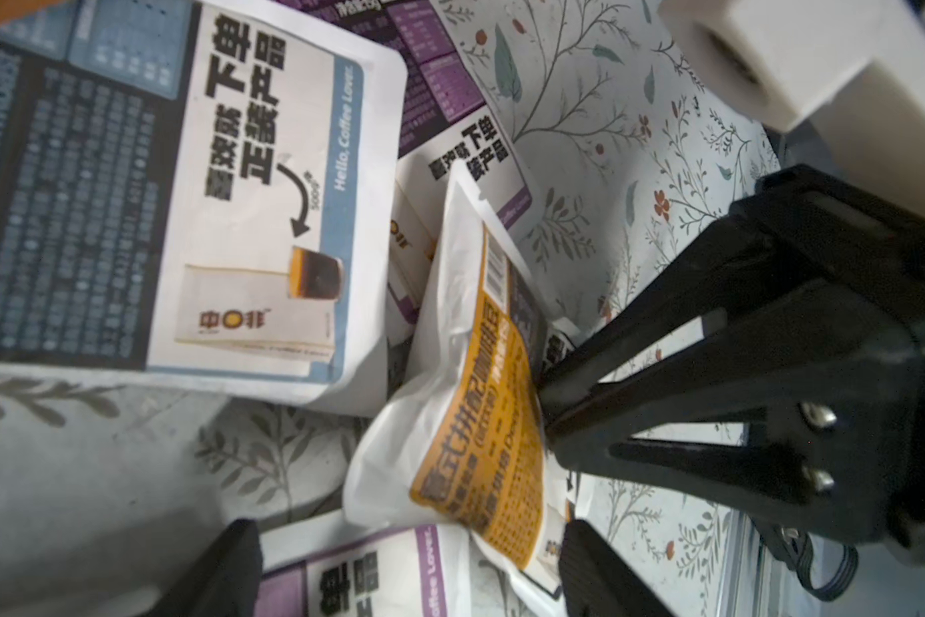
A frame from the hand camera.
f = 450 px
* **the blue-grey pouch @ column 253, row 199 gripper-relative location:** 3.4 cm to the left, 5.9 cm up, 3.5 cm forward
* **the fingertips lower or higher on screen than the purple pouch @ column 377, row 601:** higher
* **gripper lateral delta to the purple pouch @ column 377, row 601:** 0.8 cm to the left
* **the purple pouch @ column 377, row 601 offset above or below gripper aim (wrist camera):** 3.4 cm down
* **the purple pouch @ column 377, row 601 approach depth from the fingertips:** 0.8 cm
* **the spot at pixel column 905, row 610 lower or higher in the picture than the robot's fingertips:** lower
